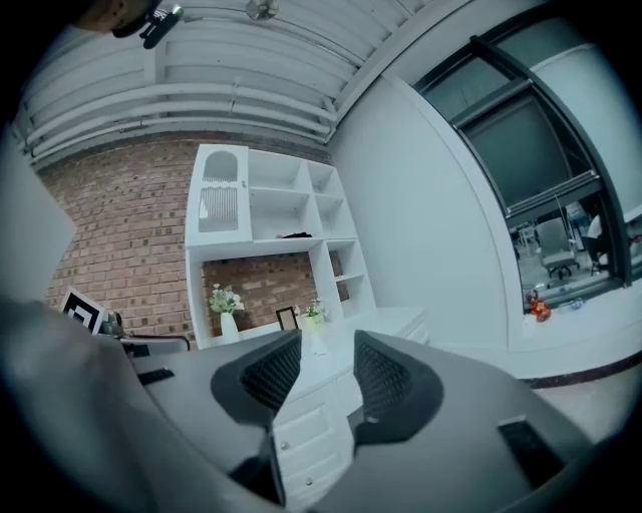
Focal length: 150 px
Let me know whether point (307, 244) is farther from the camera than 42 centimeters. Yes.
Let me know whether point (248, 124) is farther from the camera than 50 centimeters. Yes.
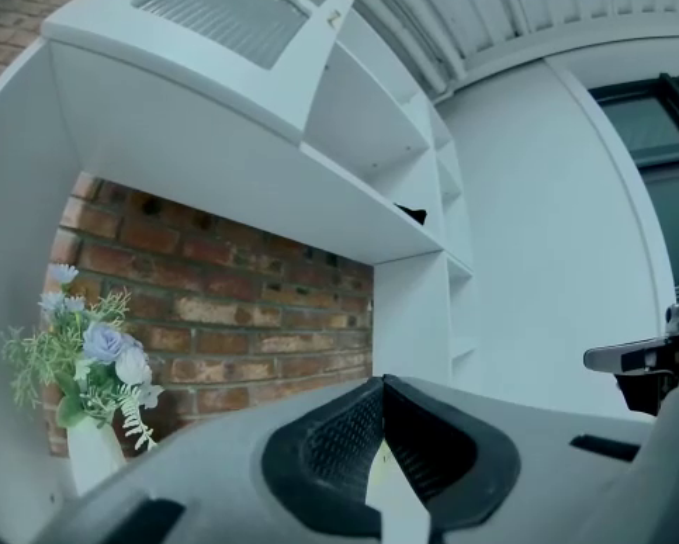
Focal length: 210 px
Let me know whether point (477, 328) is farther from the camera than 100 centimeters. No.
Let me know whether point (309, 279) is farther from the camera than 70 centimeters. No.
